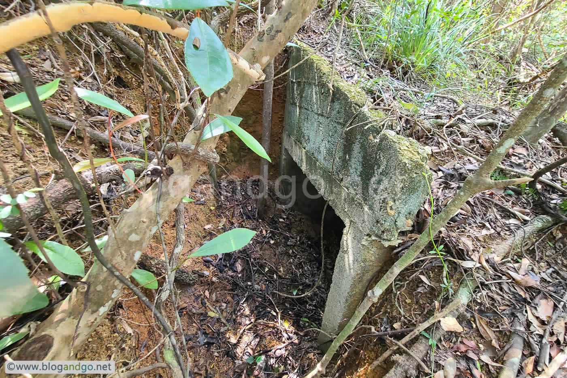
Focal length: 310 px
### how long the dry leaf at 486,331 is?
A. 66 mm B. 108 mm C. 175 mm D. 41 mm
B.

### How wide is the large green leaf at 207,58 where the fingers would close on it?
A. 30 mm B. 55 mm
B.

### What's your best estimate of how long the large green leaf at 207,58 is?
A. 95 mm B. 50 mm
A.

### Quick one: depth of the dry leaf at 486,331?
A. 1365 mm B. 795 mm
B.

